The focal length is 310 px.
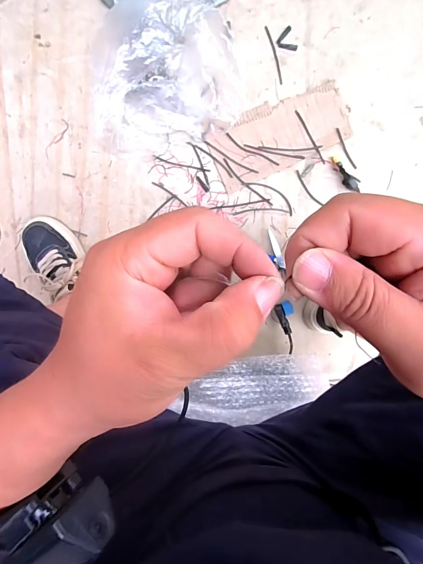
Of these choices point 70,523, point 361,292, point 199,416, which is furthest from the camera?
point 199,416

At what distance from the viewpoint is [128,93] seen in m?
0.582

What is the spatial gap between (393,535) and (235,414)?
0.743ft

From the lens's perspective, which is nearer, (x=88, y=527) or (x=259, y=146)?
(x=88, y=527)

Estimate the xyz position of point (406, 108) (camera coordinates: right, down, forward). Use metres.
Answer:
(0.421, -0.374, 0.678)

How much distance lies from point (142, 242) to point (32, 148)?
2.183 feet

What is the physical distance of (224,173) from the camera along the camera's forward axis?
0.668 m

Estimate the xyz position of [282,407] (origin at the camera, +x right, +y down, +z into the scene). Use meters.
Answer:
(0.112, 0.198, 0.497)

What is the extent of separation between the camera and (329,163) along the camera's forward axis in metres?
0.680

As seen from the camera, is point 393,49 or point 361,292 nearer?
point 361,292

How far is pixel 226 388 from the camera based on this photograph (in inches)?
20.62

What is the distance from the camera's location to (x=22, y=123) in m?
0.630

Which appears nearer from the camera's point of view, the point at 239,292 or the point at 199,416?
the point at 239,292

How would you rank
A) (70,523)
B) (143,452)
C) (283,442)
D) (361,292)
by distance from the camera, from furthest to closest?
(283,442), (143,452), (70,523), (361,292)

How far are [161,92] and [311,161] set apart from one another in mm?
334

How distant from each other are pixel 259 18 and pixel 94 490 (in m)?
0.815

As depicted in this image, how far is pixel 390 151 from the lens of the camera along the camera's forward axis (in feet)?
2.266

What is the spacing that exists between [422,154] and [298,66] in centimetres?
33.6

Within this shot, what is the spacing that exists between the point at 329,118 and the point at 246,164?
20.1 cm

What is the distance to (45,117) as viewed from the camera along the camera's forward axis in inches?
24.84

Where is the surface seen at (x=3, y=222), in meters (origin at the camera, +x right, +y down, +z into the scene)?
(-0.432, -0.123, 0.653)

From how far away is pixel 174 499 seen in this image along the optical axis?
0.314 meters

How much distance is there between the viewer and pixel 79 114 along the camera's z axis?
2.098 ft
